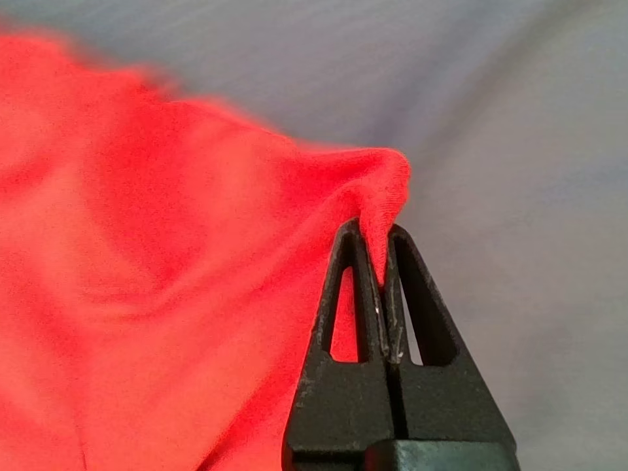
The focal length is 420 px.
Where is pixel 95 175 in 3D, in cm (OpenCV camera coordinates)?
(-7.6, -2.1, 15.2)

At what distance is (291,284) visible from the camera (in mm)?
144

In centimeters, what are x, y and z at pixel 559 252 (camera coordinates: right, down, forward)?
(9.4, 0.6, 15.6)

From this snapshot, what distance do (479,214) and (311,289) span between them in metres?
0.07

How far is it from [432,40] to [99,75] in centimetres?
11.9

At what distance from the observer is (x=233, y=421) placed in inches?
5.97

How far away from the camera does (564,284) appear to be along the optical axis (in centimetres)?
15.9

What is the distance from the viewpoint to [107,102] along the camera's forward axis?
0.15 metres

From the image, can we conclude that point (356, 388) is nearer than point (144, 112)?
Yes

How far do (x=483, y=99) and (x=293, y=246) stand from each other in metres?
0.09

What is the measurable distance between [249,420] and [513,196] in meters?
0.13

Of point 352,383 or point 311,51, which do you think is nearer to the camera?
point 352,383

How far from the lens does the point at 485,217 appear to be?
0.16 metres

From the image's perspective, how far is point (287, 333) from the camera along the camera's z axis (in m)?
0.14

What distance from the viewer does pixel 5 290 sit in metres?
0.16

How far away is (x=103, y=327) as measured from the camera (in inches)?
6.08

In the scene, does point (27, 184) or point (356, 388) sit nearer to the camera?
point (356, 388)

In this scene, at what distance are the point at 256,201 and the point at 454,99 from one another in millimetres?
78

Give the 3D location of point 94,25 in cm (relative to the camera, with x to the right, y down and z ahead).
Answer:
(-7.9, -7.6, 15.7)

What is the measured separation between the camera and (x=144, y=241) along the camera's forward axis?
156 millimetres

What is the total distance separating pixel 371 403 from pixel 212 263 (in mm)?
91
